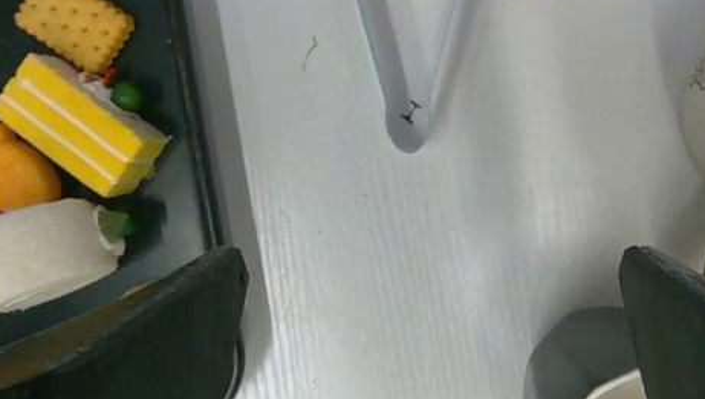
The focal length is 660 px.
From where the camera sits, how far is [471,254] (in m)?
0.315

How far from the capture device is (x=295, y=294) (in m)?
0.329

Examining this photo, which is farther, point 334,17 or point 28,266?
point 334,17

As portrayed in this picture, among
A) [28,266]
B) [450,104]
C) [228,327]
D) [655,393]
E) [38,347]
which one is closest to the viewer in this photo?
[38,347]

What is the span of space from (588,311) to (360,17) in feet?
0.564

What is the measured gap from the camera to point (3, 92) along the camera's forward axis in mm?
310

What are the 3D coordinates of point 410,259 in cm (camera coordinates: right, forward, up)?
(2.9, 31.9, -2.9)

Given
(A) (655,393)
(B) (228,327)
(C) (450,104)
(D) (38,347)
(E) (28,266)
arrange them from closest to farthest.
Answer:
1. (D) (38,347)
2. (A) (655,393)
3. (B) (228,327)
4. (E) (28,266)
5. (C) (450,104)

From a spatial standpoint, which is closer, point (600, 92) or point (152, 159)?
point (600, 92)

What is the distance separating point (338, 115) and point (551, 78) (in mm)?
102

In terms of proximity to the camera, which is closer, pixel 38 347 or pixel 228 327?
pixel 38 347

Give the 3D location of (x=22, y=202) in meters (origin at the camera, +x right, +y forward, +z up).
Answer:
(-0.150, 0.324, -0.001)

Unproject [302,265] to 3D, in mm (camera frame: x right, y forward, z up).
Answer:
(-23, 327, -32)

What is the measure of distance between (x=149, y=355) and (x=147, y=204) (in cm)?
23.9

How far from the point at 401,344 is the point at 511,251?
70mm

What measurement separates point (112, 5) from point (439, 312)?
211 millimetres

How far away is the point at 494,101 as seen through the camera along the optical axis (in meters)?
0.306

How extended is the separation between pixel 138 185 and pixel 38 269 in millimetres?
65

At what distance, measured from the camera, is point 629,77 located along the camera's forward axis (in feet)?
0.972

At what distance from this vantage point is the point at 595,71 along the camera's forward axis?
0.298m

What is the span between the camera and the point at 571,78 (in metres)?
0.300

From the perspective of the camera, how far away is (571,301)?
0.310 metres

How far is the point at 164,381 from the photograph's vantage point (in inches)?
4.42
